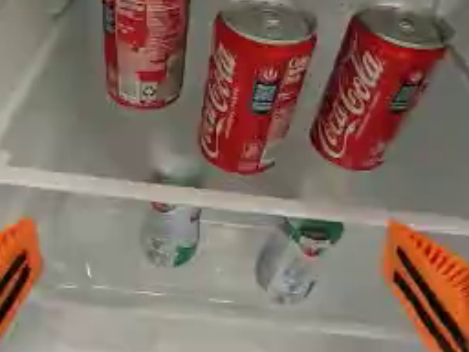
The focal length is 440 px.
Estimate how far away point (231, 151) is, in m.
0.276
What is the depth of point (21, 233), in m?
0.166
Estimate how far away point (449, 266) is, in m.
0.144
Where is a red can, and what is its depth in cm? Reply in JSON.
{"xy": [264, 39], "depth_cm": 22.5}
